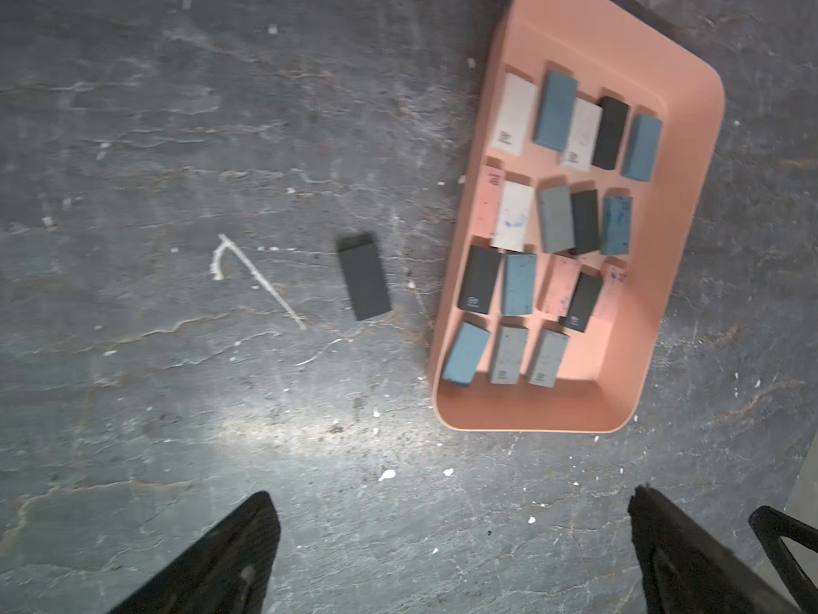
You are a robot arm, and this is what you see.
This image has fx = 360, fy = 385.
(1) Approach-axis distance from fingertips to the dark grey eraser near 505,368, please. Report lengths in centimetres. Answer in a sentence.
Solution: Along where the gripper points, the separation between its tips and the dark grey eraser near 505,368 is 17.5 cm.
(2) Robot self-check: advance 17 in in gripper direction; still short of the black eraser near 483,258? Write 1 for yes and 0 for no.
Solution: 0
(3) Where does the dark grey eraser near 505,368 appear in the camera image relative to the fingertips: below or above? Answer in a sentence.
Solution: In the camera image, the dark grey eraser near 505,368 is above the fingertips.
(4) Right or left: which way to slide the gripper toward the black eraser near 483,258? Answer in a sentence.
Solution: In the photo, the black eraser near 483,258 is found to the right of the gripper.
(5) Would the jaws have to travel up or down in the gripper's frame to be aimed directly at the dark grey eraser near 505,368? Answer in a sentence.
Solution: To aim directly at the dark grey eraser near 505,368, the end effector must shift, in its own frame, down.
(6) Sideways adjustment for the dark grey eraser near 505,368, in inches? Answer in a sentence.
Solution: The left/right gap between the gripper fingers and the dark grey eraser near 505,368 measures 1.6 in right.
